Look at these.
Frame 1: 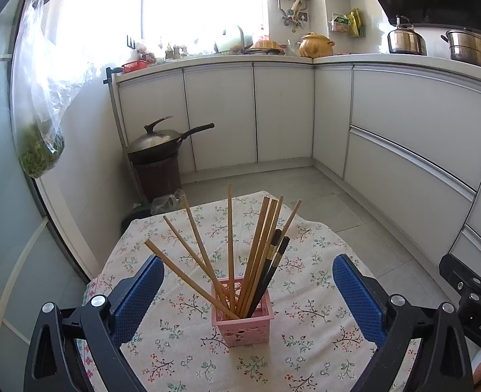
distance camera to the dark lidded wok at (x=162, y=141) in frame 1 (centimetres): 91
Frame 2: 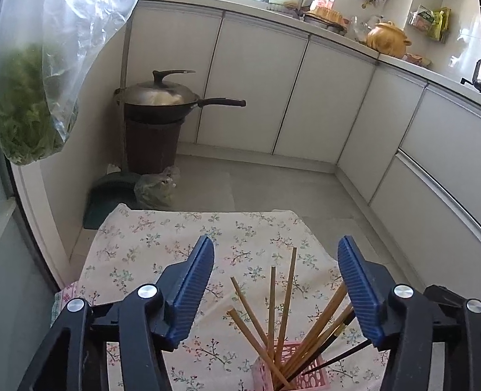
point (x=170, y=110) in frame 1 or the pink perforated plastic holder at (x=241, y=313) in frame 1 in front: pink perforated plastic holder at (x=241, y=313) in frame 1
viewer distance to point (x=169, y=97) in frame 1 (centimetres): 106
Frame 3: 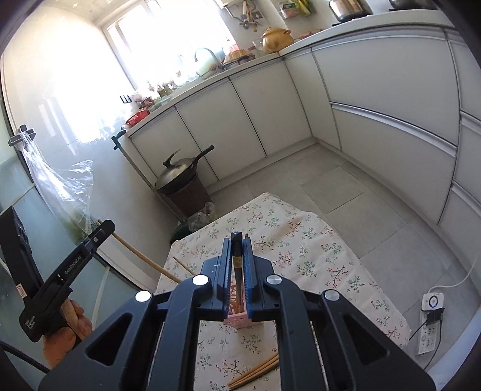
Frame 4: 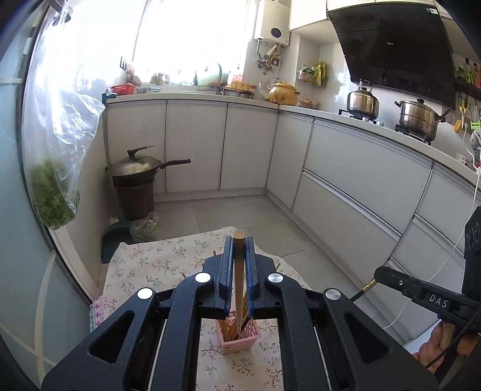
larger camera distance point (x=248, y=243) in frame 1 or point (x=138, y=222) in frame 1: point (x=138, y=222) in frame 1
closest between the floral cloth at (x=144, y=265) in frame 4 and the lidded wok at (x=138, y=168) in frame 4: floral cloth
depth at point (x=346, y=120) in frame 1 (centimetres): 95
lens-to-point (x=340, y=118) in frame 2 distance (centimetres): 127
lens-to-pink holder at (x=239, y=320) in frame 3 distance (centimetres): 32
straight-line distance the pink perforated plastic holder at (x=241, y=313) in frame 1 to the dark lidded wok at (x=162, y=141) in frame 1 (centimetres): 86
